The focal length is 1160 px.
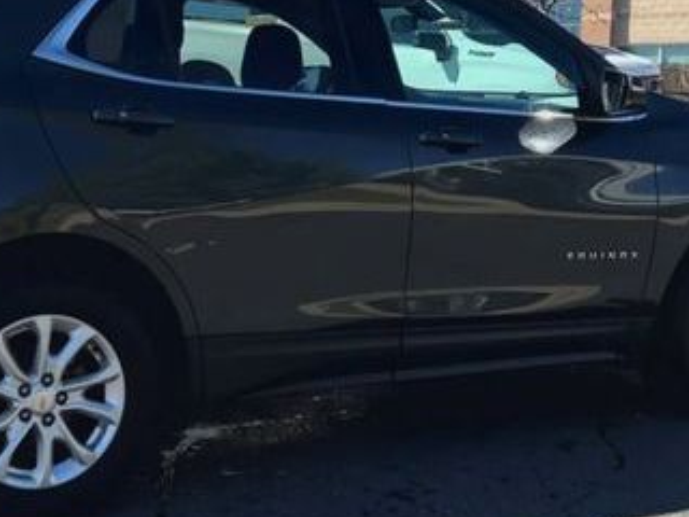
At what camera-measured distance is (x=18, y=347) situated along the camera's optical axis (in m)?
3.48

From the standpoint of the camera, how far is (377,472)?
430 cm

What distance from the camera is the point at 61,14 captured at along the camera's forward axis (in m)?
3.52

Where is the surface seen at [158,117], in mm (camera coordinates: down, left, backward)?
(-442, 582, -3582)

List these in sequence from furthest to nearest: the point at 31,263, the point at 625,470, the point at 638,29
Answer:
the point at 638,29 → the point at 625,470 → the point at 31,263

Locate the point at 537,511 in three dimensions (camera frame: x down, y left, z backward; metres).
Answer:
(0.85, -0.64, -4.04)

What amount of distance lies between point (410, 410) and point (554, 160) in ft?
4.28

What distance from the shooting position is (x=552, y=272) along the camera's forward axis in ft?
14.8

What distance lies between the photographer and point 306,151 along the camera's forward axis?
12.7 feet

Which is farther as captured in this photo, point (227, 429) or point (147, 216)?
point (227, 429)

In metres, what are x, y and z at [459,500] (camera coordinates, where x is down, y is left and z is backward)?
(0.83, -0.39, -4.08)

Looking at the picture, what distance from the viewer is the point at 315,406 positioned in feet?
16.6

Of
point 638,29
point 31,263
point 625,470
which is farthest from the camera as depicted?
point 638,29

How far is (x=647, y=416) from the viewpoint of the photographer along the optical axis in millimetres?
5156

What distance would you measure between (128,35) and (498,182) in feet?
4.83

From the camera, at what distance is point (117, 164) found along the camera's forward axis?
3508 mm

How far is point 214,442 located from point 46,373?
119 centimetres

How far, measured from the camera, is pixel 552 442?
4.76m

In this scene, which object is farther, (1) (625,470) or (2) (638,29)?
(2) (638,29)

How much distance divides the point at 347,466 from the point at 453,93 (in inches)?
56.4

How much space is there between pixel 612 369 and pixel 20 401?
2.49 m

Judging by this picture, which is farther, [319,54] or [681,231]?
[681,231]

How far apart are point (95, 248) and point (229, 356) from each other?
59cm
